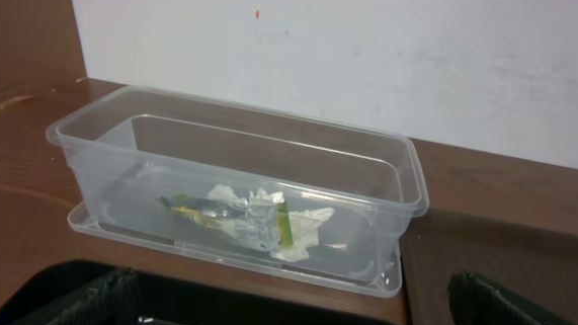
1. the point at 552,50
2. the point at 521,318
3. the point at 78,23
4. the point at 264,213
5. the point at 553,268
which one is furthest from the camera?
the point at 78,23

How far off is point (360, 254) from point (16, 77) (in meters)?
0.62

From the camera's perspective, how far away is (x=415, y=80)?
1.818ft

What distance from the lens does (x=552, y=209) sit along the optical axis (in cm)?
44.7

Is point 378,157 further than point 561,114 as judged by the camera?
No

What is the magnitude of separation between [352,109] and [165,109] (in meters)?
0.34

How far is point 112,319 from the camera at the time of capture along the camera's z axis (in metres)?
0.08

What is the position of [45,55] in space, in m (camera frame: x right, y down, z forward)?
(-0.431, -0.189, 0.588)

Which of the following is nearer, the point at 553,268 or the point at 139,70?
the point at 553,268

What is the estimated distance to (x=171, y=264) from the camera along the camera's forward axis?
0.30 meters

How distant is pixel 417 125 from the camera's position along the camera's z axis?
589 mm

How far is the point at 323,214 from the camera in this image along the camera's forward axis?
0.26 metres

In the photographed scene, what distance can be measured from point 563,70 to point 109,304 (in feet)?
2.16

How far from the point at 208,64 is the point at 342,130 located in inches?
14.37

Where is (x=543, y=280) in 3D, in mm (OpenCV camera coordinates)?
(258, 120, 322)

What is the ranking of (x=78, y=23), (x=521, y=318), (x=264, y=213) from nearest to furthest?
(x=521, y=318) < (x=264, y=213) < (x=78, y=23)

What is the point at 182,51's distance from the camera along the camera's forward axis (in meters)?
0.61

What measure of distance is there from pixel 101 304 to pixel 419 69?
1.866 feet

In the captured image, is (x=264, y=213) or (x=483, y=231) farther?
(x=483, y=231)

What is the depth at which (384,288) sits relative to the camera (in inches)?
11.74

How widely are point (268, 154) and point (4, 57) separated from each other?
18.73 inches

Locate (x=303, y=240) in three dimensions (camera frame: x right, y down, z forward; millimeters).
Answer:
(13, 69, 288)

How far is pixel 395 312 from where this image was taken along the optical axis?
27.8cm
